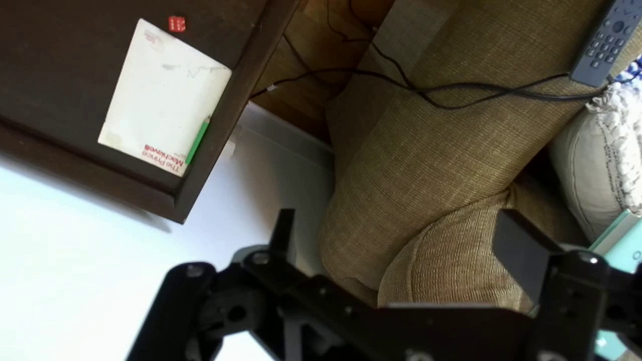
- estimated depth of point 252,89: 19.6 inches.
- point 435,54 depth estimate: 21.1 inches.
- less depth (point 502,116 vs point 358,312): Point 358,312.
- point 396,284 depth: 21.7 inches.
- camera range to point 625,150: 18.6 inches.
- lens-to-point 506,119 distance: 19.1 inches.
